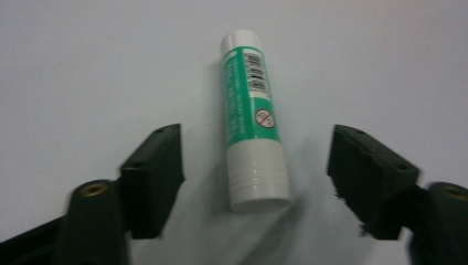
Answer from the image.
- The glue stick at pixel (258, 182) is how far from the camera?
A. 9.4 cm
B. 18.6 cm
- A
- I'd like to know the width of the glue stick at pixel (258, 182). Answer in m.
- 0.022 m.
